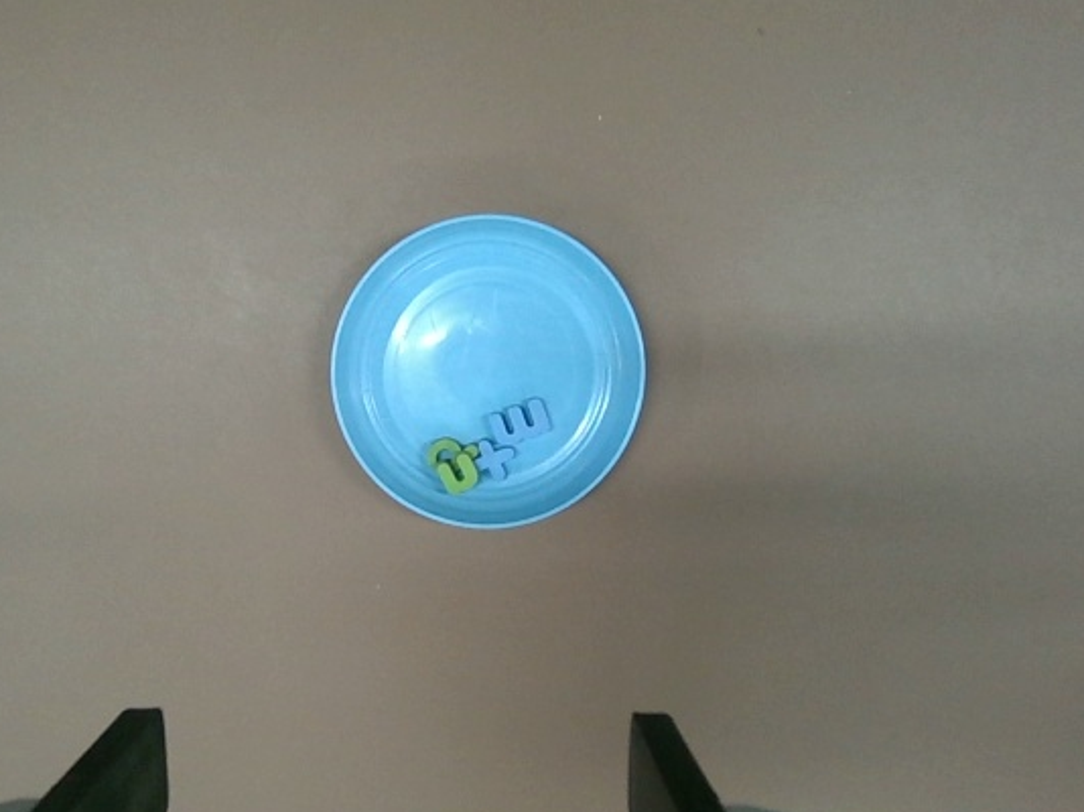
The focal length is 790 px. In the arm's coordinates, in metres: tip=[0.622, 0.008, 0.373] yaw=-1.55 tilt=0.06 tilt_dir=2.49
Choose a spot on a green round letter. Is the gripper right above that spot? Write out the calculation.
Green round letter: pixel (453, 463)
Spot straight below the gripper: (452, 480)
Offset right in the image ≈ 0.000 m
Offset up in the image ≈ 0.010 m
Image right, in the arm's axes = (cos(yaw), sin(yaw)) = (cos(-1.55), sin(-1.55)) = (0.021, -1.000)
Image up, in the arm's axes = (-sin(yaw), cos(yaw)) = (1.000, 0.021)
Move = offset right * image right + offset up * image up = 0.000 * (0.021, -1.000) + 0.010 * (1.000, 0.021) = (0.010, 0.000) m
New position = tip + move = (0.622, 0.008) + (0.010, 0.000) = (0.632, 0.008) m
Length of the move = sqrt(0.010^2 + 0.000^2) = 0.010 m
Lined up (within 0.02 m)? 0.010 < 0.02, so yes
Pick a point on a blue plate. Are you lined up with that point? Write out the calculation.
Blue plate: pixel (400, 307)
Spot straight below the gripper: (452, 480)
Offset right in the image ≈ -0.033 m
Offset up in the image ≈ 0.114 m
Image right, in the arm's axes = (cos(yaw), sin(yaw)) = (cos(-1.55), sin(-1.55)) = (0.021, -1.000)
Image up, in the arm's axes = (-sin(yaw), cos(yaw)) = (1.000, 0.021)
Move = offset right * image right + offset up * image up = -0.033 * (0.021, -1.000) + 0.114 * (1.000, 0.021) = (0.113, 0.035) m
New position = tip + move = (0.622, 0.008) + (0.113, 0.035) = (0.735, 0.043) m
Length of the move = sqrt(0.113^2 + 0.035^2) = 0.118 m
Lined up (within 0.02 m)? 0.118 >= 0.02, so no
